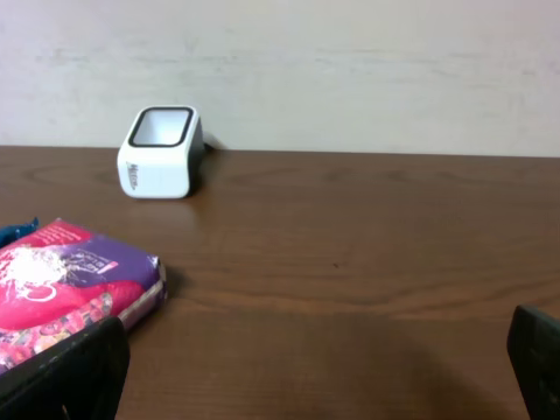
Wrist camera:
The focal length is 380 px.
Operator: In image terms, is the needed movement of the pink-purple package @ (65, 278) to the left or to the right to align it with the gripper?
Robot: right
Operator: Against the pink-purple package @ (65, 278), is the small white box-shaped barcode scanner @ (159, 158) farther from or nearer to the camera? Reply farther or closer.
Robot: farther
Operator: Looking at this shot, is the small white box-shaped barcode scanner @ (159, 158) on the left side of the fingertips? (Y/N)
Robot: Y
